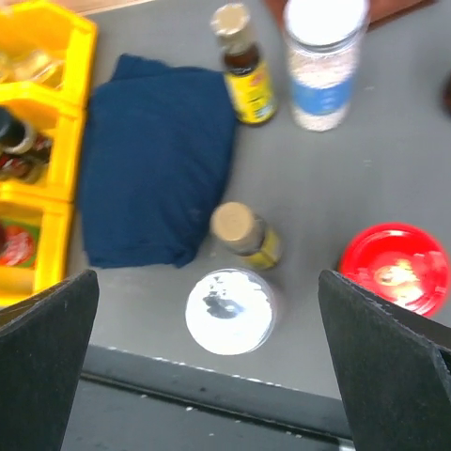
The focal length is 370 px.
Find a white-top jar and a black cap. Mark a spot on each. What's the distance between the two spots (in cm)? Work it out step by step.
White-top jar: pixel (324, 28), depth ≈ 26.7 cm
Black cap: pixel (1, 127), depth ≈ 37.9 cm
Gap across the image ≈ 30.5 cm
Depth gap = 37.9 − 26.7 = 11.2 cm
Straight-line distance = √(gap across the image² + depth gap²) = √(30.5² + 11.2²) = 32.5 cm
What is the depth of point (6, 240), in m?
0.382
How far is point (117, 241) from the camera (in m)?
0.397
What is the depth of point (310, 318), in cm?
37.1
